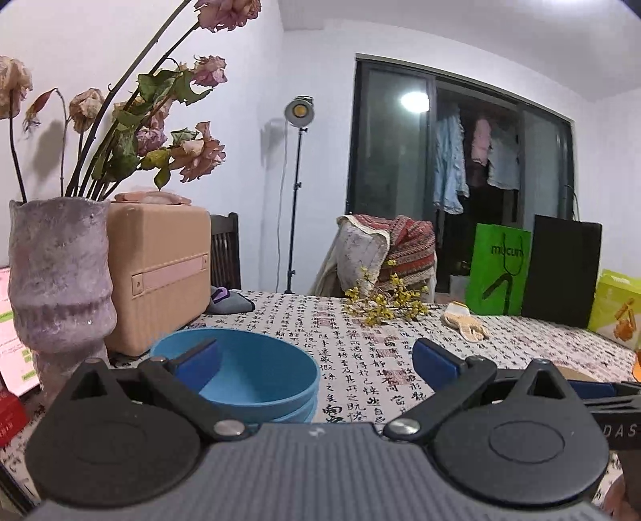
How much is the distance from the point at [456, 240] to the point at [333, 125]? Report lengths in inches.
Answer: 79.6 in
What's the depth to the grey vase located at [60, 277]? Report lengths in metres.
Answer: 0.203 m
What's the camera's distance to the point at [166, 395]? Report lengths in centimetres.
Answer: 7.0 cm
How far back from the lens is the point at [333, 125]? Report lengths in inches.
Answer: 81.0 in
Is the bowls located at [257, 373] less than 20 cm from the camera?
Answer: no
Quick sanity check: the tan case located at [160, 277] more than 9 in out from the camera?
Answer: yes
